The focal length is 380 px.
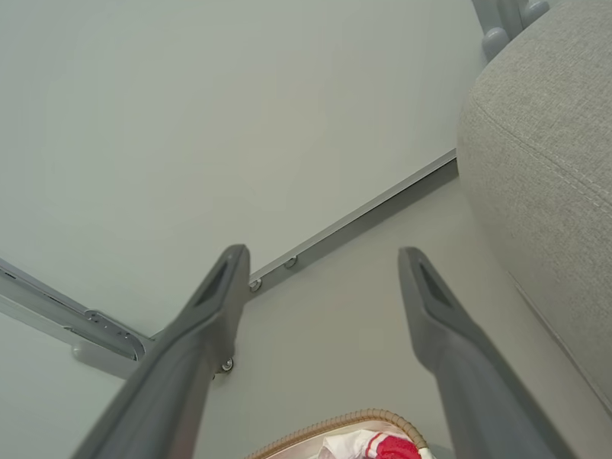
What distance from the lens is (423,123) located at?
2.119ft

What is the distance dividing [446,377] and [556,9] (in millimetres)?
376

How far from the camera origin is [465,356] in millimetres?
73

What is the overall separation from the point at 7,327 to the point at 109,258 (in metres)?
0.20

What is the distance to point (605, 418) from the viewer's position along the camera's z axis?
1.277ft

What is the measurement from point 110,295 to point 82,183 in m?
0.28

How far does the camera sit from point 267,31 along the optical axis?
0.54 meters

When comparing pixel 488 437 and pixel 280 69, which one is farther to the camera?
pixel 280 69

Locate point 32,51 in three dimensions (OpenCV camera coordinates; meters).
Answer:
(-0.383, -0.250, 0.511)

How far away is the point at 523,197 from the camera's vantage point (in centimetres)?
27.2

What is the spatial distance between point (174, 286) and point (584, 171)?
768 millimetres

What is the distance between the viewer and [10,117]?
0.56 metres

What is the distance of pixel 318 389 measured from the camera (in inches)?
25.03

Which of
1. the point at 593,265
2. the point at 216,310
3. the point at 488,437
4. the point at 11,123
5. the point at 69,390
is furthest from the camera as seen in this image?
the point at 69,390

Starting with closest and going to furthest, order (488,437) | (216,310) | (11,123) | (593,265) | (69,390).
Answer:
1. (488,437)
2. (216,310)
3. (593,265)
4. (11,123)
5. (69,390)

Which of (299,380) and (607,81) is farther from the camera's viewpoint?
(299,380)

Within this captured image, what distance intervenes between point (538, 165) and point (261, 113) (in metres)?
0.45

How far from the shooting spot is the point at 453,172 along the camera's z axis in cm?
75.9

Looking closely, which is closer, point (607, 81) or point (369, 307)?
point (607, 81)

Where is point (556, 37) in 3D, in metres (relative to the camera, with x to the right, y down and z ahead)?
(0.198, -0.151, 0.285)

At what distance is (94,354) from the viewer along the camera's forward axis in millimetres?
734

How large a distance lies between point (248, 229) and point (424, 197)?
0.36 m

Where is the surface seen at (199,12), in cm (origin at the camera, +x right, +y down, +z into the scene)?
(-14.8, -30.1, 51.2)
